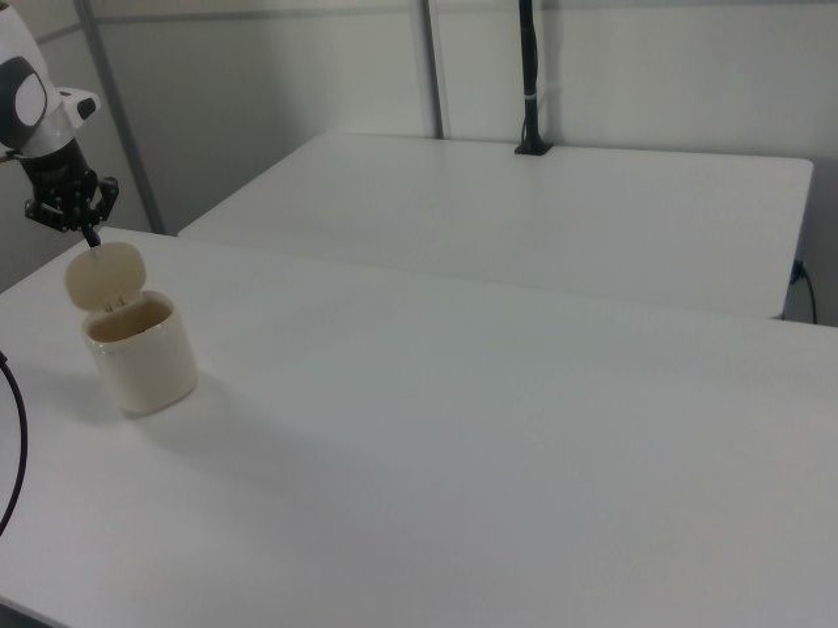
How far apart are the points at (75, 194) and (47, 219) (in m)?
0.059
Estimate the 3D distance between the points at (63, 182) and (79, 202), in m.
0.052
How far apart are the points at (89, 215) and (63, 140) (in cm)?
13.4
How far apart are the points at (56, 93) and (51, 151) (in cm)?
7.1
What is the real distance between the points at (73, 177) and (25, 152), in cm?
6.9
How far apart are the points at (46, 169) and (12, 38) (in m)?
0.174
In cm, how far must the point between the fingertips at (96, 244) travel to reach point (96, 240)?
1.9
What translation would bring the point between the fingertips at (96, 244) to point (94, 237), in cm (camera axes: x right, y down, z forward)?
0.6, -0.8, -2.1
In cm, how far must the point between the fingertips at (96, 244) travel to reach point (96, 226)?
3.6
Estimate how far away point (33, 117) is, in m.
0.904
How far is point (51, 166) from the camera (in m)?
1.019
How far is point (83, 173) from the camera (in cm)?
105.8
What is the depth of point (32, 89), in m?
0.902
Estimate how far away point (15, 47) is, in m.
0.906
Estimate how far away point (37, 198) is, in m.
1.070
